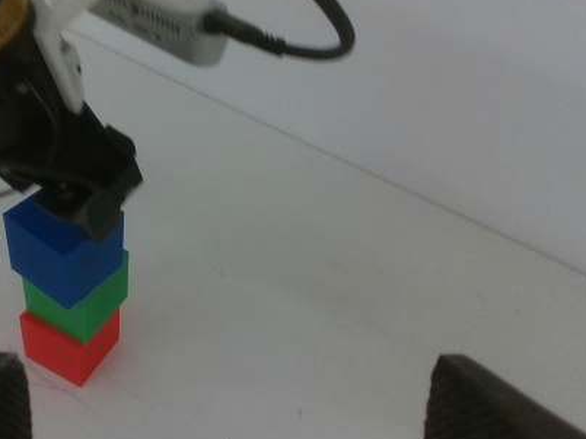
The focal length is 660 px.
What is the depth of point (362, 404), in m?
0.51
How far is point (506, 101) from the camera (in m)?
0.58
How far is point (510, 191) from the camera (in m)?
0.63
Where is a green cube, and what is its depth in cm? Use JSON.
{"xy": [77, 318], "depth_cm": 43.8}
